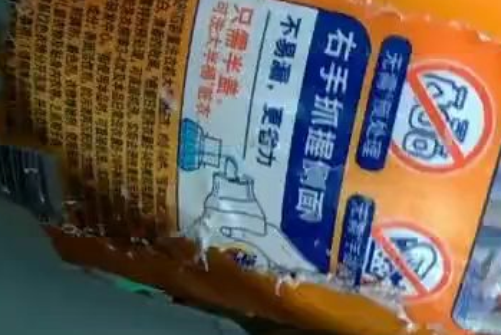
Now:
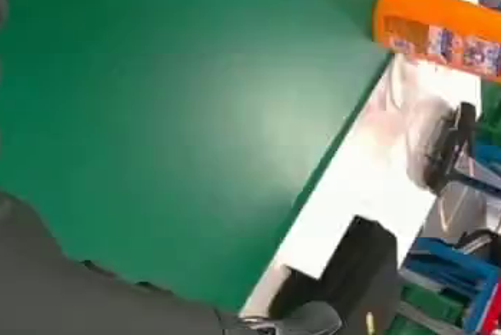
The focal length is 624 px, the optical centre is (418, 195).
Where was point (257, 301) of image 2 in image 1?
out of view
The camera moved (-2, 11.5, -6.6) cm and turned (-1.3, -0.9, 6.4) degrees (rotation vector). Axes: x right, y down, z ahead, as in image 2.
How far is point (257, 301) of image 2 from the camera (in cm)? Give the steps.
Same point in image 1: out of view, so can't triangulate
Depth by eye ~ 77.7 cm
